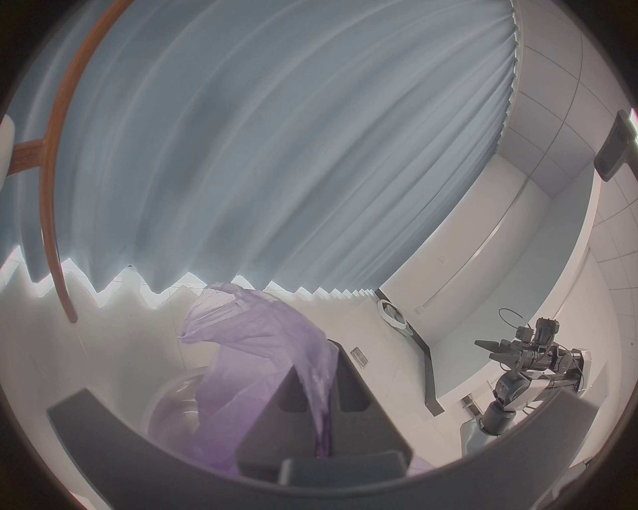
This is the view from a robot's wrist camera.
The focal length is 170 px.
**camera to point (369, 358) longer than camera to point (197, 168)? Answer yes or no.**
yes

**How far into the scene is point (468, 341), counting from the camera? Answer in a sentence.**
The picture puts point (468, 341) at a depth of 117.3 cm.

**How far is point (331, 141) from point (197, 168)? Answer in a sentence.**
The distance from point (331, 141) to point (197, 168) is 30.4 cm.

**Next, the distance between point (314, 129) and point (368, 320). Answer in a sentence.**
The Euclidean distance from point (314, 129) to point (368, 320) measures 143.5 cm.

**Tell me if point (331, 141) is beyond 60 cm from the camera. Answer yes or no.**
no

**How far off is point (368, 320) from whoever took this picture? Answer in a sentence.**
Seen from the camera, point (368, 320) lies at a depth of 141.6 cm.

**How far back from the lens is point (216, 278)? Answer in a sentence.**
The estimated depth of point (216, 278) from the camera is 52.9 cm.

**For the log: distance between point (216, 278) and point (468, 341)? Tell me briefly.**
Straight-line distance, point (216, 278) to point (468, 341): 198.3 cm.

